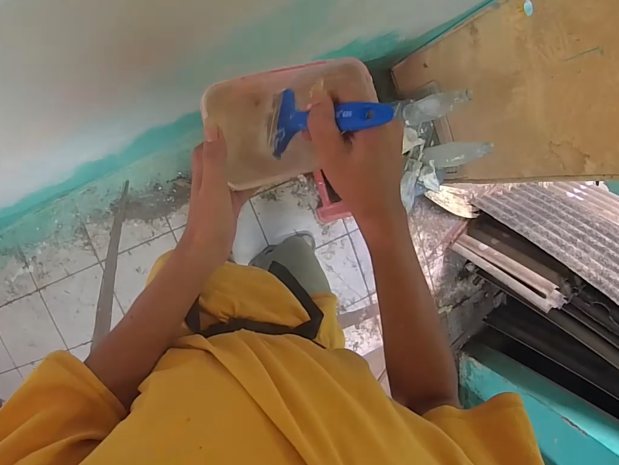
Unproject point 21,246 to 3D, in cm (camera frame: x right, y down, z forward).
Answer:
(-108.6, 6.0, 109.6)

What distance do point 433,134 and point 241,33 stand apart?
674 mm

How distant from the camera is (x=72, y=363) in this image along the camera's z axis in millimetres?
287

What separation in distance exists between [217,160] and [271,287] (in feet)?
0.81

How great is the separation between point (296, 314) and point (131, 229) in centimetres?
97.6

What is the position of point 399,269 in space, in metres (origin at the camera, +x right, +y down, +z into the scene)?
(0.085, 0.034, 0.336)

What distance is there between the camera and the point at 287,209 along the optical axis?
1362mm

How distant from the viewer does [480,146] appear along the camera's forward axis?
760 mm

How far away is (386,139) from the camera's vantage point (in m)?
0.30

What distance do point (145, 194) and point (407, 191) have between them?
88.5cm

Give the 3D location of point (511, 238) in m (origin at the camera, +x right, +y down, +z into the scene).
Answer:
(0.835, 0.027, 1.346)

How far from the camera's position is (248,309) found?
443mm

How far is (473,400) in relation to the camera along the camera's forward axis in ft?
5.26

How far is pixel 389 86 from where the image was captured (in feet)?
4.74

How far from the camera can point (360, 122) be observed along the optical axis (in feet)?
0.92

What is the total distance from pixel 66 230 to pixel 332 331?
3.697 ft

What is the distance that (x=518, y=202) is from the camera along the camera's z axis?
4.838 feet
